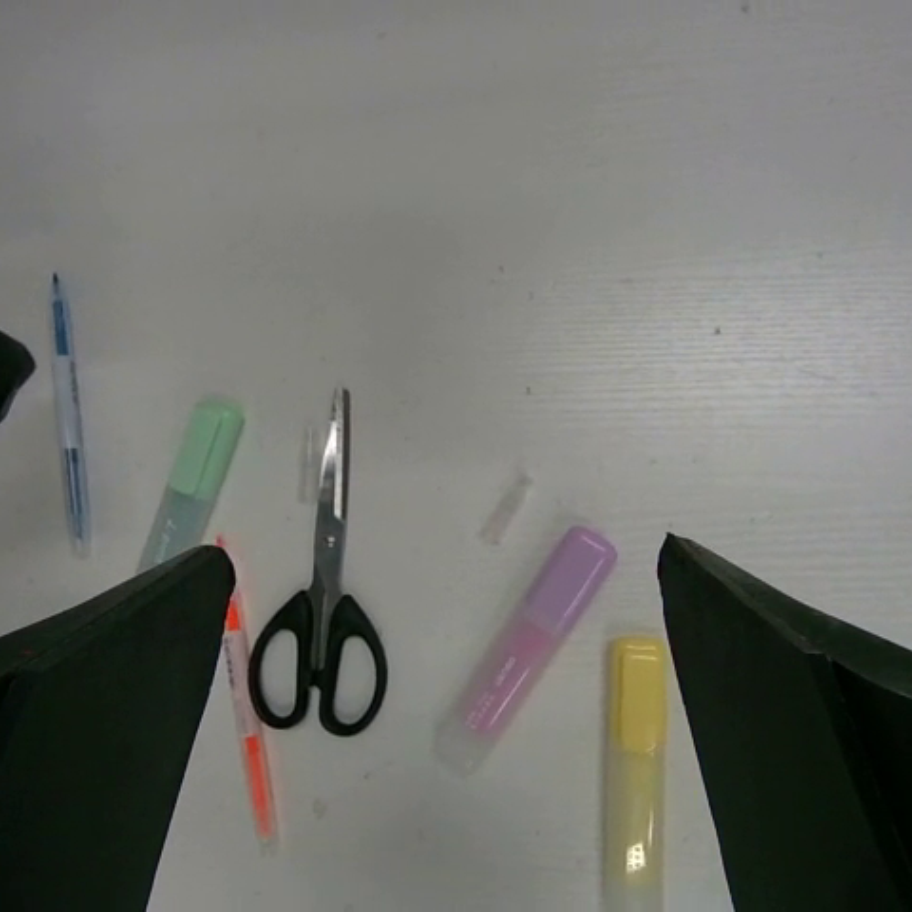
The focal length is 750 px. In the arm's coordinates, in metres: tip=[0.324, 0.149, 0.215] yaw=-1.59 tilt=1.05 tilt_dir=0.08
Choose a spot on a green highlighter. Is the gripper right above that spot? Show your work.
Green highlighter: at (213, 428)
Going straight down, the gripper lands at: (532, 572)
Gap right in the image ~ -0.145 m
Gap up in the image ~ 0.068 m
Image right, in the arm's axes = (cos(yaw), sin(yaw)) = (cos(-1.59), sin(-1.59)) = (-0.019, -1.000)
Image up, in the arm's axes = (-sin(yaw), cos(yaw)) = (1.000, -0.019)
Move = gap right * image right + gap up * image up = -0.145 * (-0.019, -1.000) + 0.068 * (1.000, -0.019) = (0.071, 0.144) m
Goal = tip + move = (0.324, 0.149) + (0.071, 0.144) = (0.395, 0.293) m
Length of the move = sqrt(0.071**2 + 0.144**2) = 0.161 m
Lined up (within 0.02 m)? 0.161 >= 0.02, so no
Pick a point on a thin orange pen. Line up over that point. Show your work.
Thin orange pen: at (251, 741)
Going straight down, the gripper lands at: (532, 572)
Gap right in the image ~ -0.131 m
Gap up in the image ~ -0.076 m
Image right, in the arm's axes = (cos(yaw), sin(yaw)) = (cos(-1.59), sin(-1.59)) = (-0.019, -1.000)
Image up, in the arm's axes = (-sin(yaw), cos(yaw)) = (1.000, -0.019)
Move = gap right * image right + gap up * image up = -0.131 * (-0.019, -1.000) + (-0.076) * (1.000, -0.019) = (-0.074, 0.132) m
Goal = tip + move = (0.324, 0.149) + (-0.074, 0.132) = (0.250, 0.281) m
Length of the move = sqrt((-0.074)**2 + 0.132**2) = 0.151 m
Lined up to begin with (within 0.02 m)? 0.151 >= 0.02, so no
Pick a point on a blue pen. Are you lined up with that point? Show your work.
Blue pen: at (61, 323)
Going straight down, the gripper lands at: (532, 572)
Gap right in the image ~ -0.239 m
Gap up in the image ~ 0.129 m
Image right, in the arm's axes = (cos(yaw), sin(yaw)) = (cos(-1.59), sin(-1.59)) = (-0.019, -1.000)
Image up, in the arm's axes = (-sin(yaw), cos(yaw)) = (1.000, -0.019)
Move = gap right * image right + gap up * image up = -0.239 * (-0.019, -1.000) + 0.129 * (1.000, -0.019) = (0.134, 0.237) m
Goal = tip + move = (0.324, 0.149) + (0.134, 0.237) = (0.458, 0.386) m
Length of the move = sqrt(0.134**2 + 0.237**2) = 0.272 m
Lined up (within 0.02 m)? 0.272 >= 0.02, so no
